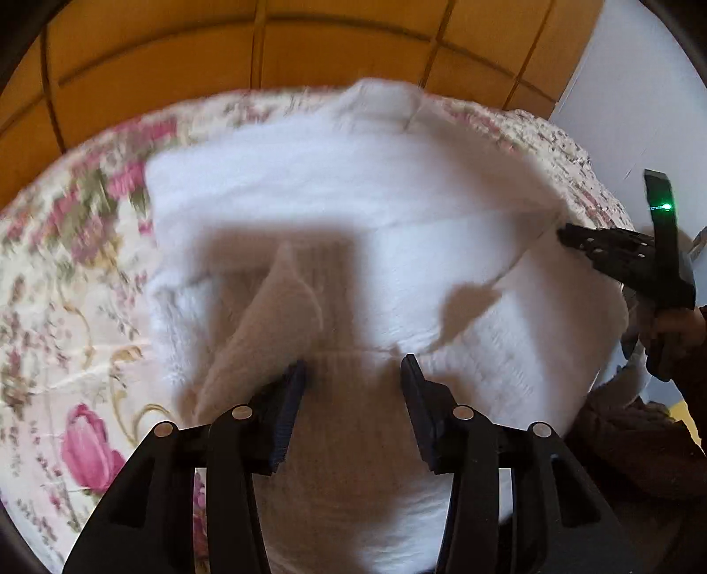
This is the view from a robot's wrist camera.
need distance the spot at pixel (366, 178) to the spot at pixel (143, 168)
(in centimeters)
approximately 22 centimeters

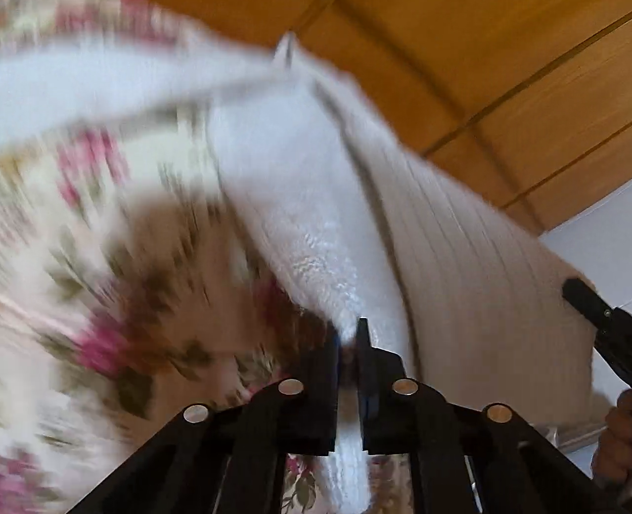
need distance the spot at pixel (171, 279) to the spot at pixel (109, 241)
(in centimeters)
approximately 4 centimeters

